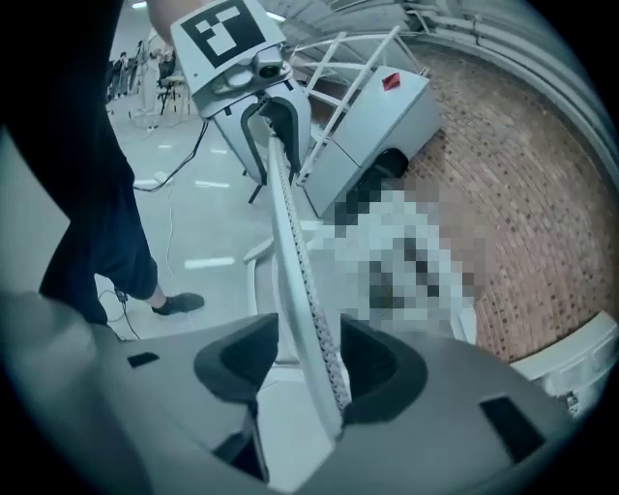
the point at (333, 201) → the point at (318, 153) length (centimeters) ... 61
Distance (the point at (414, 153), the point at (353, 157)) (centimeters) ... 63
sensor-to-point at (333, 201) distance (centimeters) ... 132
